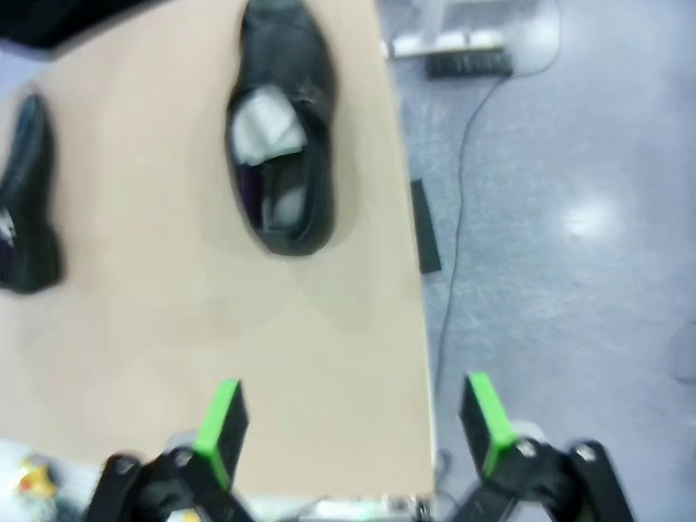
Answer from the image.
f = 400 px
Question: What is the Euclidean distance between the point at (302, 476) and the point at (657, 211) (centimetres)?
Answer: 139.3 centimetres.

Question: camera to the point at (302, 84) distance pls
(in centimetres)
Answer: 28.8 centimetres.

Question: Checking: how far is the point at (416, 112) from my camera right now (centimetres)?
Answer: 120.6 centimetres.

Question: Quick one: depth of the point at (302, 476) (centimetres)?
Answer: 40.0 centimetres.

